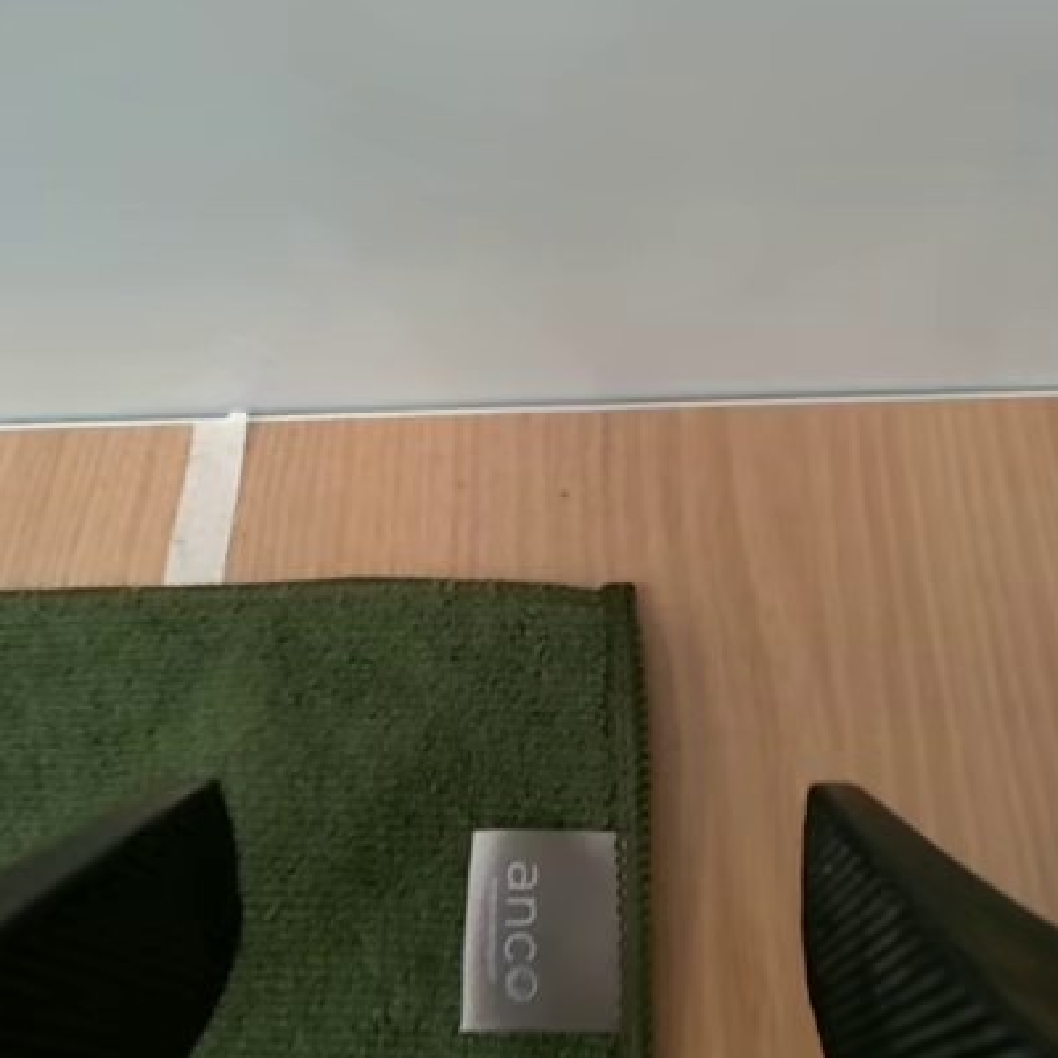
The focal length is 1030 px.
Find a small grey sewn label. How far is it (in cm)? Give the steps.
Pixel: (546, 927)
Endpoints: (540, 829), (540, 1032)
Size in the image = 1032 - 829 = 203 px
Real size: about 3.2 cm
Depth = focal length * real size / size in the image = 1030 * 3.2 / 203 = 16.2 cm
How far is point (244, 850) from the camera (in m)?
0.179
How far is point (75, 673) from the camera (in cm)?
19.5
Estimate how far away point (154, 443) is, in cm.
21.3
